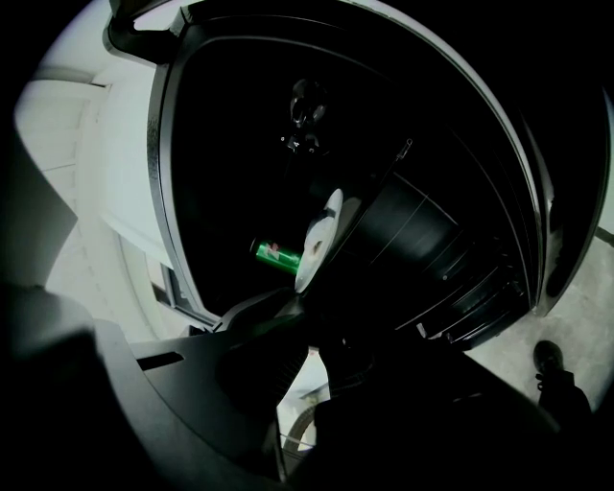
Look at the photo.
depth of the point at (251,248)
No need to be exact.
283 mm

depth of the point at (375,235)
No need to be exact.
380 mm

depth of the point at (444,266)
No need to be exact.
424 mm

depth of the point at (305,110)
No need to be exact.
75 mm

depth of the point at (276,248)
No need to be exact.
283 mm

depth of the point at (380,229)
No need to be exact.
371 mm

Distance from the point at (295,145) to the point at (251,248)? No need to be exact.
229 mm

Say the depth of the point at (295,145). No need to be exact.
103 mm

